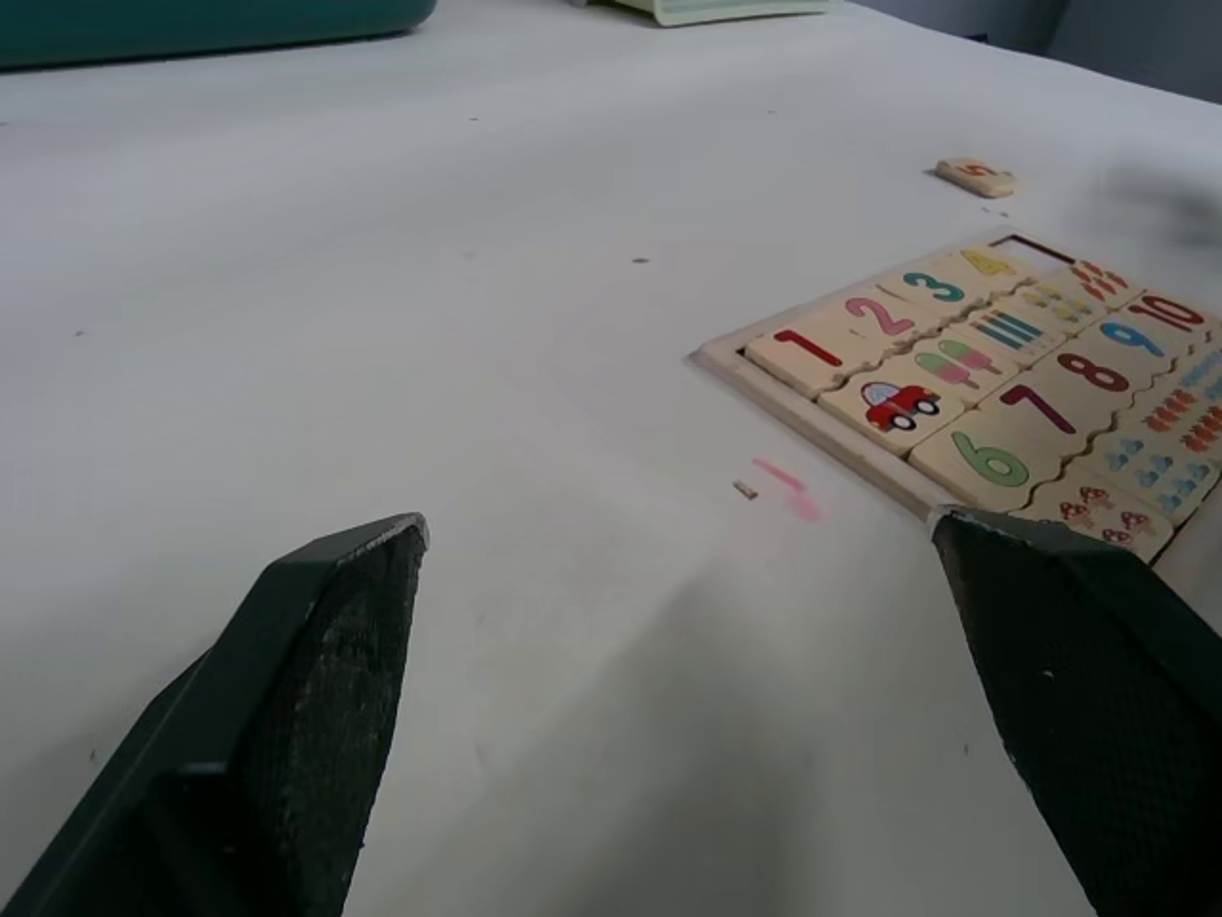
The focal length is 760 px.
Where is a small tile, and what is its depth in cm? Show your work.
Location: (1079, 501)
Opposite edges: (1042, 486), (1173, 532)
Apparent span = √((1173 - 1042)² + (532 - 486)²) = 139 px
Physical span ≈ 3.2 cm
Distance from the camera = focal length × physical span / apparent span = 760 × 3.2 / 139 = 17.5 cm
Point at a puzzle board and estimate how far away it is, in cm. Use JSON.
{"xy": [1003, 373], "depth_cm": 22.5}
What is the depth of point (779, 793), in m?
0.12
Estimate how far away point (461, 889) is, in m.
0.10
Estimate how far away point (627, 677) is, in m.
0.13
